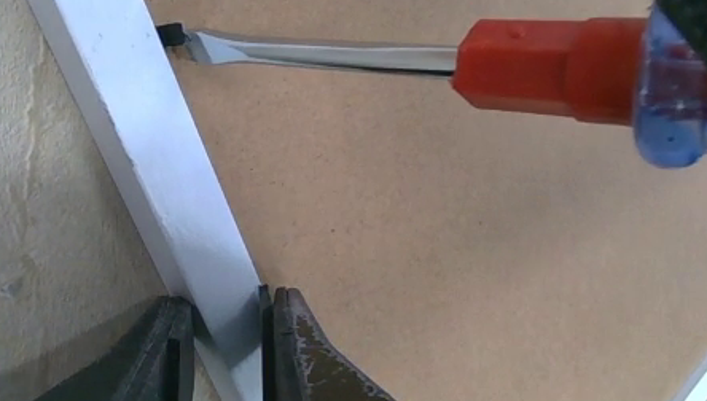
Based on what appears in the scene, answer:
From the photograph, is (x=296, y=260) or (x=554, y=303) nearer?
(x=296, y=260)

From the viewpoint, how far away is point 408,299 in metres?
0.192

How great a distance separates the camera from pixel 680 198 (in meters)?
0.289

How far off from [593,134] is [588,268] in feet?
0.154

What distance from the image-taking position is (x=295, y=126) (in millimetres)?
157

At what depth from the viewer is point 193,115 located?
0.462 ft

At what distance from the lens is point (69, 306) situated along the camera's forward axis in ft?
0.434

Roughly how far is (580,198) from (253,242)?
0.128 metres

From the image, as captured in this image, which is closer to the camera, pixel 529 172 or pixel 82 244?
pixel 82 244

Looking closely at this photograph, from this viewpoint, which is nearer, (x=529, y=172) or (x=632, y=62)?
(x=632, y=62)

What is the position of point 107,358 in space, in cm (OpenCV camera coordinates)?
(-3.7, 2.4, 9.8)

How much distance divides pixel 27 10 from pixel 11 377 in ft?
0.232

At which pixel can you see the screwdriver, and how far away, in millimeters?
(537, 69), 80 millimeters

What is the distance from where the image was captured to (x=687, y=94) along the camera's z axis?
0.069 meters

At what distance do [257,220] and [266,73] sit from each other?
3.3 cm

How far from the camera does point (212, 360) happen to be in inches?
6.05

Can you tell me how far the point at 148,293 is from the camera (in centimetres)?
14.4

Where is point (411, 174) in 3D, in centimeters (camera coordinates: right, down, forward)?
(1.4, -0.7, 18.3)
